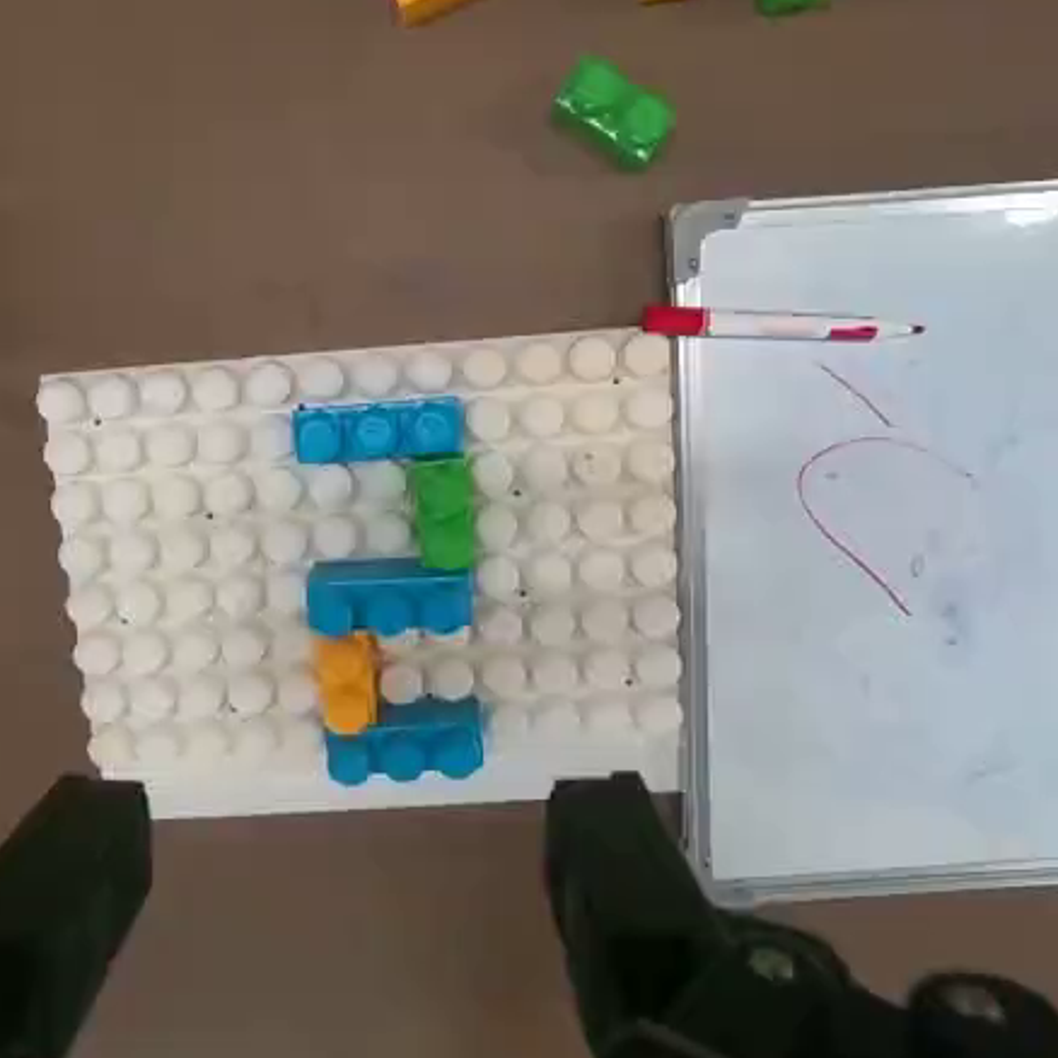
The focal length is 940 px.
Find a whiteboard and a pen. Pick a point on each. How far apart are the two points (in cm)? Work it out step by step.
Whiteboard: pixel (986, 684), depth: about 57.9 cm
Pen: pixel (783, 327), depth: about 54.3 cm
Difference in the image plane: about 25.9 cm
Depth difference = 57.9 - 54.3 = 3.6 cm
Straight-line distance = sqrt(difference in the image plane^2 + depth difference^2) = sqrt(25.9^2 + 3.6^2) = 26.1 cm
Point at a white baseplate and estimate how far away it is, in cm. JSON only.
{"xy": [187, 588], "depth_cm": 57.2}
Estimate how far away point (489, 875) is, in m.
0.63
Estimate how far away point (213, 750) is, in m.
0.59
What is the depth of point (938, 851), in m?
0.60
